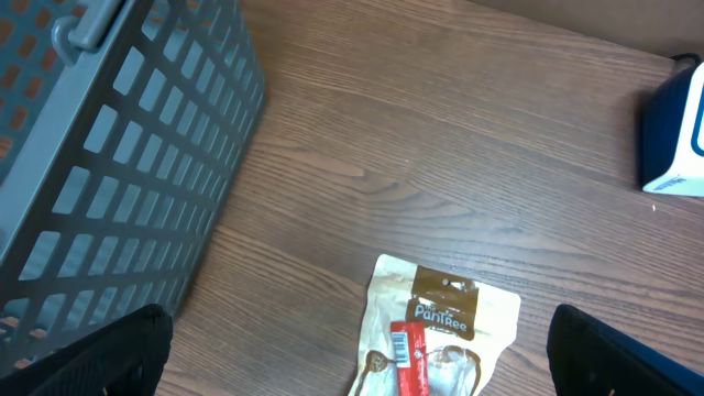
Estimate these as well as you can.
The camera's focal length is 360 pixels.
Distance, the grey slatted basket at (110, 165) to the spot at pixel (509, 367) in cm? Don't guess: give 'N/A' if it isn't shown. 39.6
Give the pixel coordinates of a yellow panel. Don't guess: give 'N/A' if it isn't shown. N/A
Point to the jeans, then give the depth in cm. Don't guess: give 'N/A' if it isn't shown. N/A
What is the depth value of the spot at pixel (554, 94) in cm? 42.0
